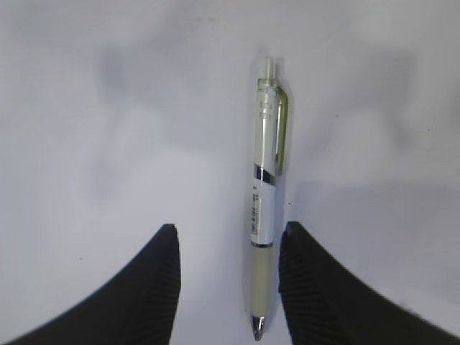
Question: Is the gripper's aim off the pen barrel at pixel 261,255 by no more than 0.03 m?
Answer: No

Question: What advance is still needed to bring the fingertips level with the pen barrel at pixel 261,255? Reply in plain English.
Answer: Estimated 0.047 m.

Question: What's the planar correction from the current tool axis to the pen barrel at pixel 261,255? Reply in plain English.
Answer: Move the gripper 0.018 m to the right and 0.049 m down.

